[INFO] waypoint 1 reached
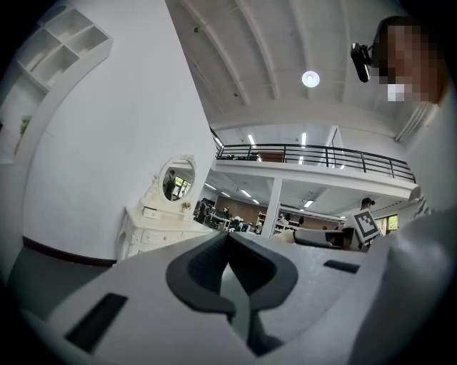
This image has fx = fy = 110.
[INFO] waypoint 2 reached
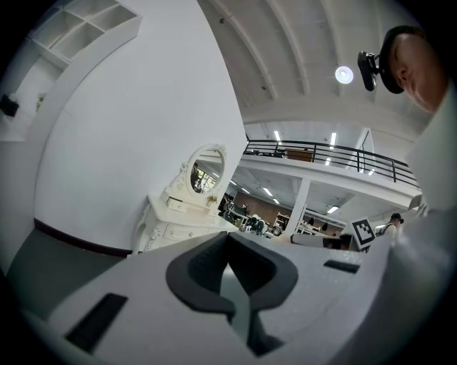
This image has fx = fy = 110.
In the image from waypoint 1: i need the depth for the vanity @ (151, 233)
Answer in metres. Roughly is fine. About 0.7 meters from the camera.
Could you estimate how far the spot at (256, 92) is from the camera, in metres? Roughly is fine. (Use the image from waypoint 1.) It's about 4.2 meters away.
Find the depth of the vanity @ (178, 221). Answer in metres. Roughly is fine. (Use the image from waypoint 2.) The vanity @ (178, 221) sits about 0.7 meters away.
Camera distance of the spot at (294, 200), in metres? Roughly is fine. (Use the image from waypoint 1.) Looks like 4.7 meters.
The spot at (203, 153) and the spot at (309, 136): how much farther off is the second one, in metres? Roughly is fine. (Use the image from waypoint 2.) Estimated 3.5 meters.
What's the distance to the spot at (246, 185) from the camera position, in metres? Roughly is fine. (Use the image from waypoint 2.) Roughly 6.7 meters.
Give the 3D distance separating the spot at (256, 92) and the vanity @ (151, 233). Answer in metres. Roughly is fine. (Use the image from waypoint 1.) approx 6.1 meters
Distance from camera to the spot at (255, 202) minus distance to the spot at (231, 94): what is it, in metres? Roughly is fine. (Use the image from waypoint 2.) My estimate is 6.3 meters.
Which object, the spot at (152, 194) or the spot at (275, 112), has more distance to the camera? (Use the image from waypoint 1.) My answer is the spot at (275, 112).
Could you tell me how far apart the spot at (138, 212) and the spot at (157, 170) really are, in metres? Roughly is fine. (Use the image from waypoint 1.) Roughly 0.5 meters in a straight line.
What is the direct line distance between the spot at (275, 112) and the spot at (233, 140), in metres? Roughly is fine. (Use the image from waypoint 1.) Close to 3.3 meters.
